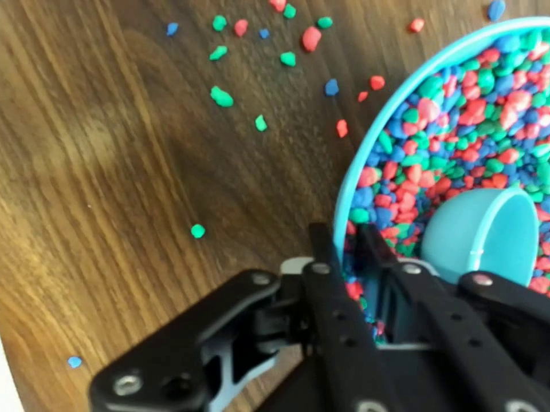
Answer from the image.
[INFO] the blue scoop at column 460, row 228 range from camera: 19 cm
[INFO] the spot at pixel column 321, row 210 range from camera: 22 cm
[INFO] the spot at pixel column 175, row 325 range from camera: 10 cm
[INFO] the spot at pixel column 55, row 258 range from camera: 19 cm
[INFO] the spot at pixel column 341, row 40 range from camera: 21 cm
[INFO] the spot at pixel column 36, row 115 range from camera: 18 cm
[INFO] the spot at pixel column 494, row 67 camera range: 20 cm
